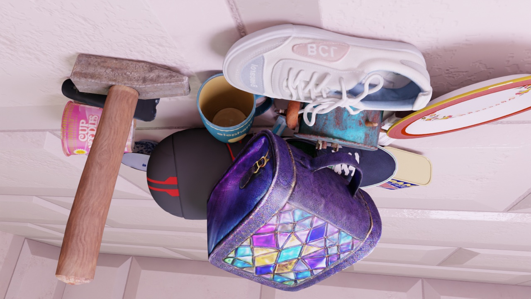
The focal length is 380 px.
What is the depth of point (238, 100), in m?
0.531
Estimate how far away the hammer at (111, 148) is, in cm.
49.1
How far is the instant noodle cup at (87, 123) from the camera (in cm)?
67.2
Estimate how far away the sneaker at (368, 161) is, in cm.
62.2
